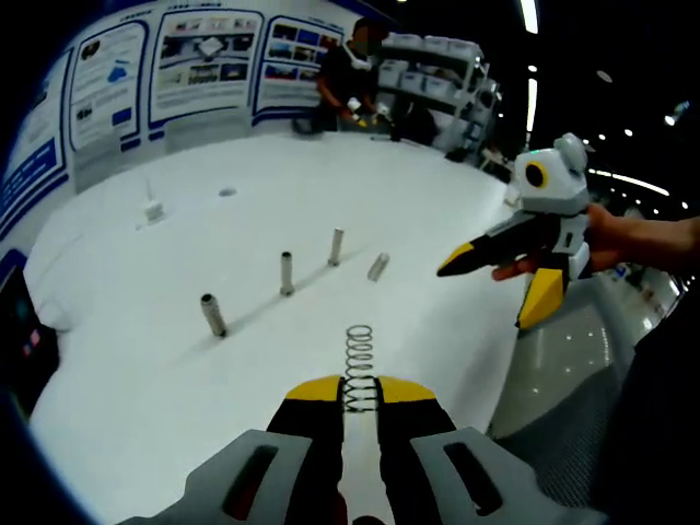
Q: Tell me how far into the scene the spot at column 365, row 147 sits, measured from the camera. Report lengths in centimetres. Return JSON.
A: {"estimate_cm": 101.5}
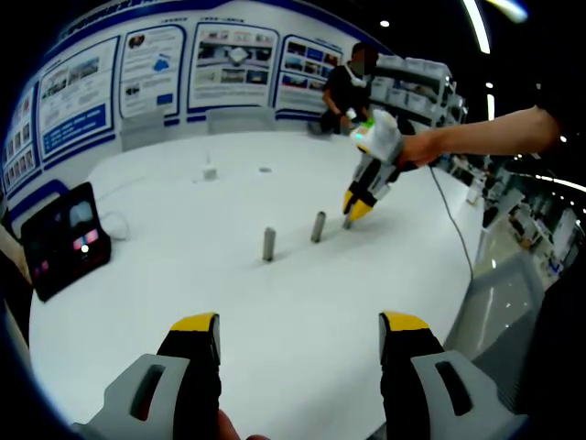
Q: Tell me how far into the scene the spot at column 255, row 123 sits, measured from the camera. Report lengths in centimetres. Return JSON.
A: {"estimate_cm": 101.9}
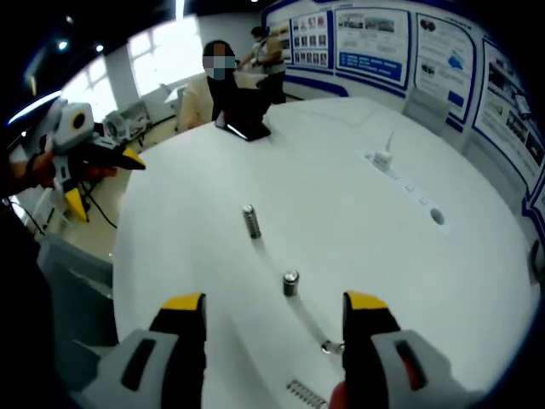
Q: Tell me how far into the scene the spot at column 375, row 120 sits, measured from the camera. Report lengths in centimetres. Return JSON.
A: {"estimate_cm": 54.1}
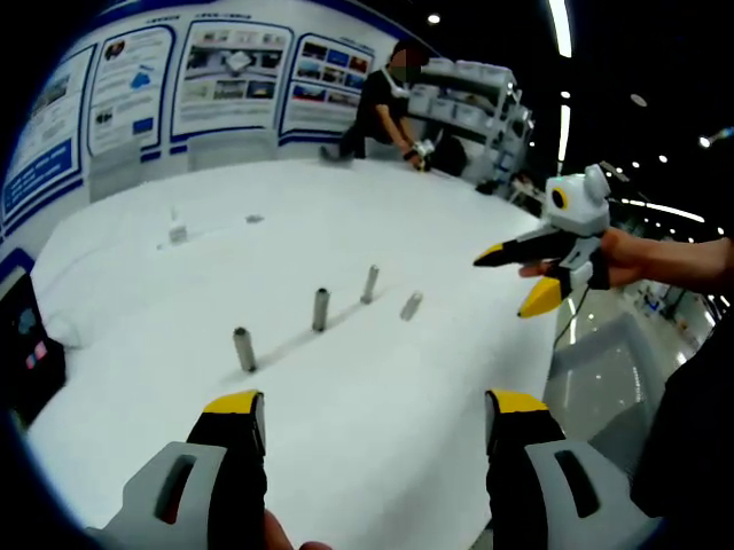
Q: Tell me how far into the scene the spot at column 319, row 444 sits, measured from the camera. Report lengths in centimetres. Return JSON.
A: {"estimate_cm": 17.2}
